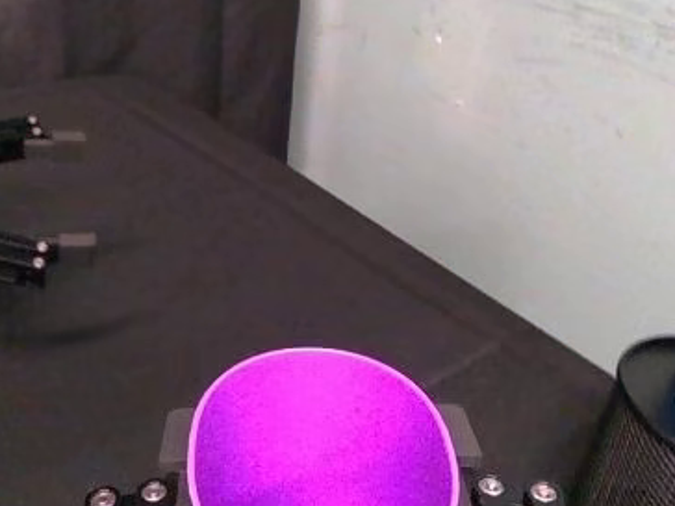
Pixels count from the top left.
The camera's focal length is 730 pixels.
Point (262, 288) and point (605, 304): which is further from the camera?
a) point (262, 288) b) point (605, 304)
b
Quick one: depth of point (236, 317)?
a) 106.0 centimetres b) 71.1 centimetres c) 47.7 centimetres
c
What's the as-the-crow-flies distance from point (483, 366) to point (236, 317)?
a) 27.3 centimetres b) 15.7 centimetres
b
Depth of point (644, 328) from the viewer?
a) 143.0 centimetres b) 75.6 centimetres
b
Point (267, 15) and point (483, 366): which is further from the camera?
a) point (483, 366) b) point (267, 15)
b
Is point (349, 25) in excess of 230 centimetres from the lens?
a) No b) Yes
a
From point (644, 328), how far is point (267, 15)?
a) 255.6 centimetres b) 544.0 centimetres c) 120.1 centimetres d) 56.4 centimetres
d
